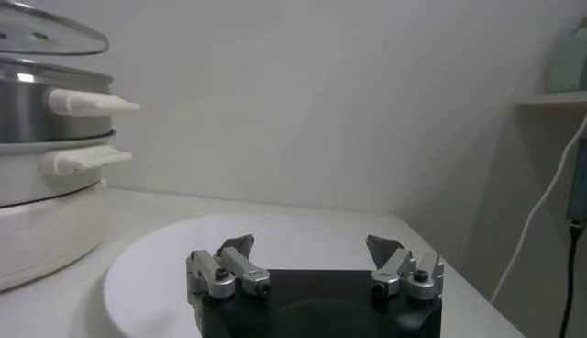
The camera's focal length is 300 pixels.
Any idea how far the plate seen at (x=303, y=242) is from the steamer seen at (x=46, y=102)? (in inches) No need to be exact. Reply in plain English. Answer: The plate seen at (x=303, y=242) and the steamer seen at (x=46, y=102) sit about 14 in from each other.
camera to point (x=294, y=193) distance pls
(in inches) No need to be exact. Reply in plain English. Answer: From the lens, point (x=294, y=193) is about 26 in away.
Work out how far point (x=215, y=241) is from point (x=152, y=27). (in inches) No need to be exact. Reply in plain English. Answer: Straight-line distance, point (x=215, y=241) to point (x=152, y=27): 17 in.
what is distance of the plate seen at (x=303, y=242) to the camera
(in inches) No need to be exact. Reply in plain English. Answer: The distance between the camera and the plate seen at (x=303, y=242) comes out to 18 in.
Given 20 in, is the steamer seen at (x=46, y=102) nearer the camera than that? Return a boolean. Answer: true
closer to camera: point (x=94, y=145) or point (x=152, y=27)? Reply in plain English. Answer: Looking at point (x=94, y=145) and point (x=152, y=27), the camera sits closer to point (x=94, y=145).
